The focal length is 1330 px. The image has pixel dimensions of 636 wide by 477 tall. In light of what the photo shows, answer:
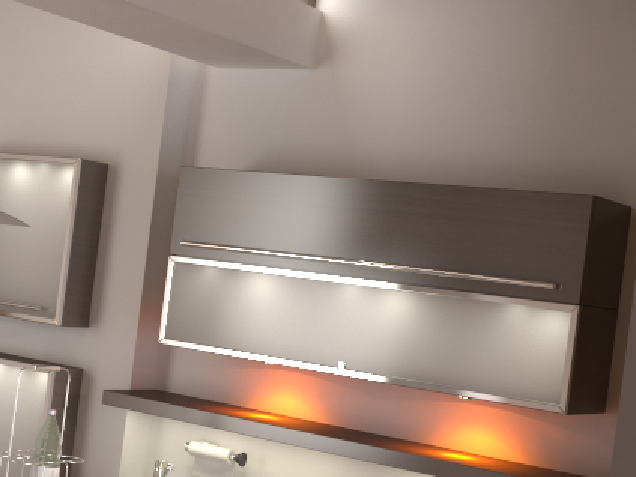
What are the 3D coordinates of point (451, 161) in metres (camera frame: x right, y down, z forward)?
(0.41, -0.24, 4.28)

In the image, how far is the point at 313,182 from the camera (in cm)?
416

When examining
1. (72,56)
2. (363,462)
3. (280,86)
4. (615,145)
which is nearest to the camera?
(615,145)

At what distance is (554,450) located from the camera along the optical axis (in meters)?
4.03

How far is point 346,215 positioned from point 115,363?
44.7 inches

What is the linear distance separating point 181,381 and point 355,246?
1021 mm

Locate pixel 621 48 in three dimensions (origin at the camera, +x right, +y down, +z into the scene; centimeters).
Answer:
(87, -55, 404)

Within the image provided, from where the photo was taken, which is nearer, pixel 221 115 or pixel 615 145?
pixel 615 145

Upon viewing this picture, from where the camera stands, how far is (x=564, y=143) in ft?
13.5

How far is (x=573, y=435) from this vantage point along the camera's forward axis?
4009 millimetres

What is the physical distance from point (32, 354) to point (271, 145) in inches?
47.7

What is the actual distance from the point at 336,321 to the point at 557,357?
693 mm

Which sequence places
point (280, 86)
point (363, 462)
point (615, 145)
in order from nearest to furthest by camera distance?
point (615, 145)
point (363, 462)
point (280, 86)

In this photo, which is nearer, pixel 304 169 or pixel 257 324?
pixel 257 324

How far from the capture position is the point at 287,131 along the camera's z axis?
460 centimetres

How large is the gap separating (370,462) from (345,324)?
0.54m

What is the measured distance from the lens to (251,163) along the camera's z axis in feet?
15.3

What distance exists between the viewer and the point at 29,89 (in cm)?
503

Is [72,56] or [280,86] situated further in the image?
[72,56]

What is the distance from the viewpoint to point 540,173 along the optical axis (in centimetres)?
413

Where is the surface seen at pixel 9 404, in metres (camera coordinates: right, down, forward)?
(-1.11, 0.60, 4.74)

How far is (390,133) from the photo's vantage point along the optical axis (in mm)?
4403

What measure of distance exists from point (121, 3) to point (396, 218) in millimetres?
1024
